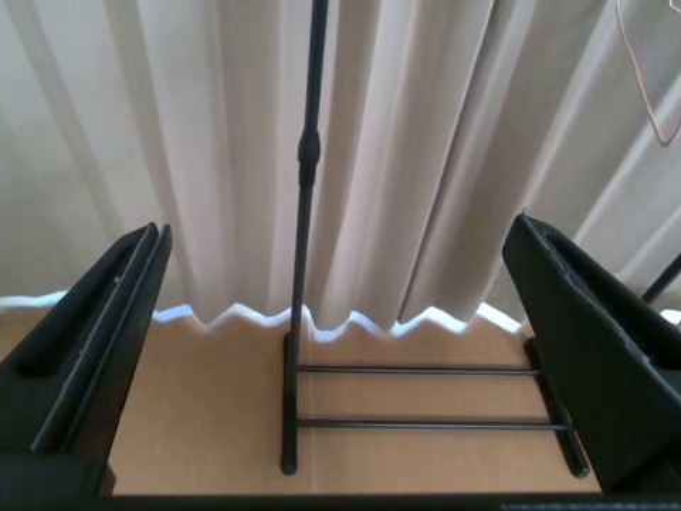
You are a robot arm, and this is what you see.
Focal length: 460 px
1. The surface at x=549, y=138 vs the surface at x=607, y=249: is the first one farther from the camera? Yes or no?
no
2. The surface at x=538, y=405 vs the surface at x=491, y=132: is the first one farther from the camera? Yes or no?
yes
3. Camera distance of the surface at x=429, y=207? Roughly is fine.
about 1101 mm
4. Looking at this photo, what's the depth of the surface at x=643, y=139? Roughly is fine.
about 1043 mm
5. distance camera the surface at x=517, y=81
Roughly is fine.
about 964 mm
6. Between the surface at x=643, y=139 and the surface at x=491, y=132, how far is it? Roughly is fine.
about 317 mm
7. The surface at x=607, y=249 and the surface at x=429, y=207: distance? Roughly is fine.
about 607 mm
